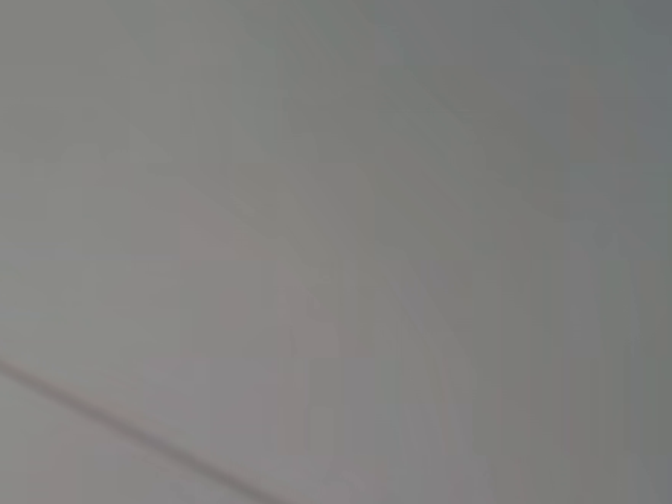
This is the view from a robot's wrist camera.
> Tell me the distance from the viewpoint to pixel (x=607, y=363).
It's 438 mm away.
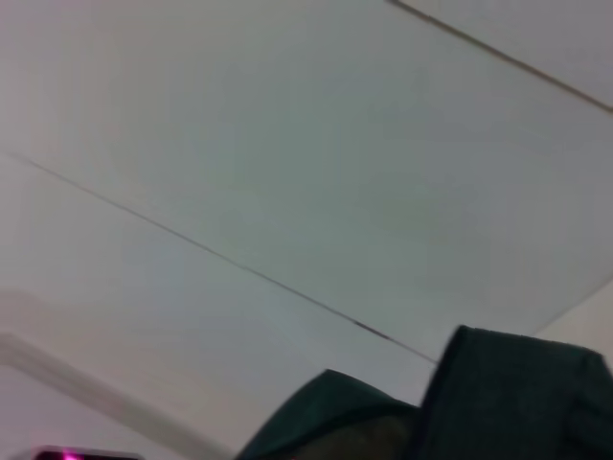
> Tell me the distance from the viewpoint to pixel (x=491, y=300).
It's 532 mm away.
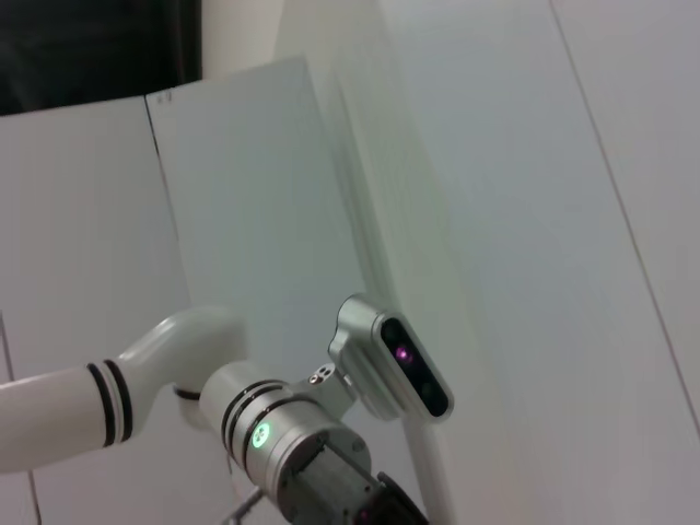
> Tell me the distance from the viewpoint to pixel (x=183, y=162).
It's 1350 mm away.
